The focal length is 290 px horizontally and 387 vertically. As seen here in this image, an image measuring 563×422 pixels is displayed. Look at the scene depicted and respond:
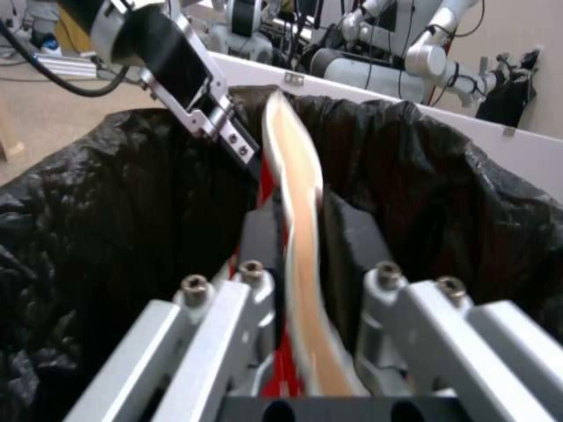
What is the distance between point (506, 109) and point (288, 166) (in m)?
1.91

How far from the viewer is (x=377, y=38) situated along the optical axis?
4.750 feet

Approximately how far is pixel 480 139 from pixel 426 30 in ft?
1.46

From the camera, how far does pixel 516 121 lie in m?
1.54

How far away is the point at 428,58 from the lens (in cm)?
103.3

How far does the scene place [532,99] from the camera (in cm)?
153.5

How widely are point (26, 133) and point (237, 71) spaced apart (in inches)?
35.95

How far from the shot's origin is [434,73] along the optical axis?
1057 mm

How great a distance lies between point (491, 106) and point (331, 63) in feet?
3.12

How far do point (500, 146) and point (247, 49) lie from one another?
1925 mm

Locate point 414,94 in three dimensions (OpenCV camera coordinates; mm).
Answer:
(600, -399, 1281)

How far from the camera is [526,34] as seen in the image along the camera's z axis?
1.58 m

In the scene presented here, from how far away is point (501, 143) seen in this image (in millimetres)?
849

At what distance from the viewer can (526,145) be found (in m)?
0.88

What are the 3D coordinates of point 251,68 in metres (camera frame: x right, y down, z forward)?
(-0.061, -0.214, 0.569)

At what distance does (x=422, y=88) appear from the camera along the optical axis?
1286 millimetres

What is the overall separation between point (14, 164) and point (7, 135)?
0.268ft

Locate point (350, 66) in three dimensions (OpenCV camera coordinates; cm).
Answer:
(29.5, -46.9, 122.4)
